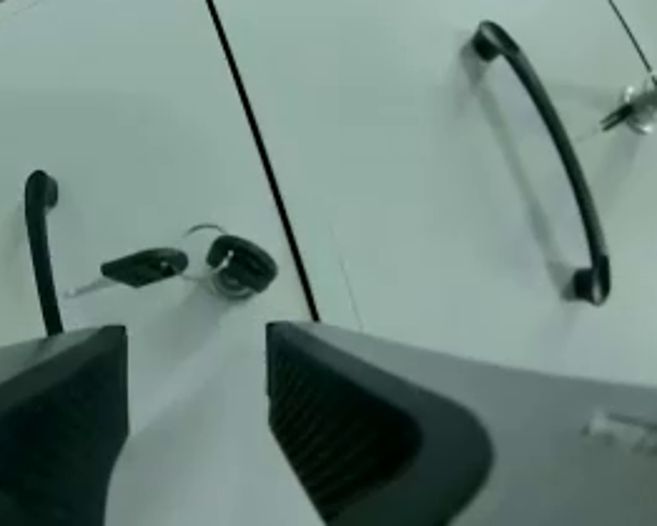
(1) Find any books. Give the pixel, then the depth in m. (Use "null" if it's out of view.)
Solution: null
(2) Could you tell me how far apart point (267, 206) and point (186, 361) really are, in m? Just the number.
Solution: 0.060
